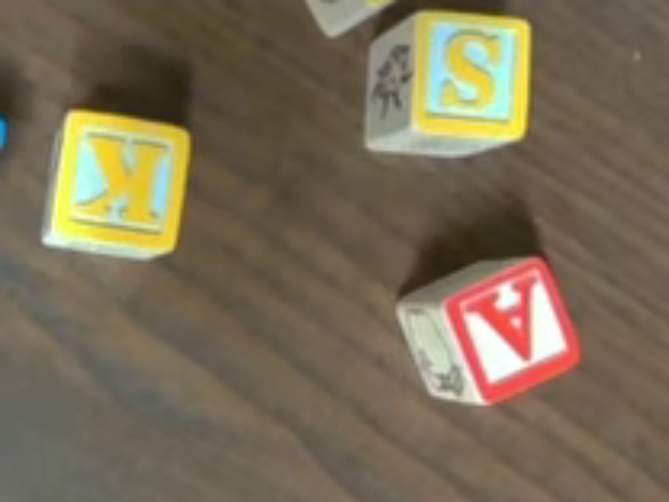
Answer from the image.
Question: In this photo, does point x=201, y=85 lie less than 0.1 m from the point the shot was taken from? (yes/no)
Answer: No

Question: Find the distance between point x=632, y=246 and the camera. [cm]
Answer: Estimated at 32.5 cm.

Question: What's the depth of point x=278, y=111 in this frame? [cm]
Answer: It's about 29.1 cm away.

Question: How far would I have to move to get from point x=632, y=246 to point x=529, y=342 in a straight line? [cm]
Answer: I get 6.2 cm.

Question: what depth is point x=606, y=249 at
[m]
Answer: 0.322 m from the camera.

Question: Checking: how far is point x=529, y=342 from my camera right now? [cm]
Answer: I'd say 27.9 cm.

